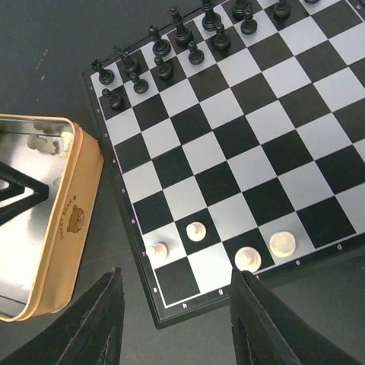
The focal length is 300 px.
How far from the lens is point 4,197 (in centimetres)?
29.5

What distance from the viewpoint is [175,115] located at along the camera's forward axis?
288mm

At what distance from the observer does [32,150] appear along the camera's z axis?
0.339 metres

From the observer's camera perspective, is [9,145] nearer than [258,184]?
No

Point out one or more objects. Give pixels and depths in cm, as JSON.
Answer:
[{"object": "board", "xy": [269, 145], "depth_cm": 25.8}, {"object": "tin", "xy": [68, 229], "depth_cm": 27.1}]

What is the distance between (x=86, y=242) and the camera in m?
0.294

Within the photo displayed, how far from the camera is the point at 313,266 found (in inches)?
8.89

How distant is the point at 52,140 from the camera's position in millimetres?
327

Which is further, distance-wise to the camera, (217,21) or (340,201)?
(217,21)

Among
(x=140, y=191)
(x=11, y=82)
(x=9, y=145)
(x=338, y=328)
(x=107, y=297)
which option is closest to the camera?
(x=107, y=297)

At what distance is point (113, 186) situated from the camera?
0.940 ft

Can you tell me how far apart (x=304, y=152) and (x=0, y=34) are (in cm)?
44.7

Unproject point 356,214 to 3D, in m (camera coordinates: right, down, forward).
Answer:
(0.130, 0.024, 0.227)

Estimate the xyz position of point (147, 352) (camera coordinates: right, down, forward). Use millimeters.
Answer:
(-31, 146, 253)

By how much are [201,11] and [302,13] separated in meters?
0.100

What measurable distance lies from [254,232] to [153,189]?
0.097m

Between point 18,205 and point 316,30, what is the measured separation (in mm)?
314

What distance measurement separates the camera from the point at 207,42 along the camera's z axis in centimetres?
30.0
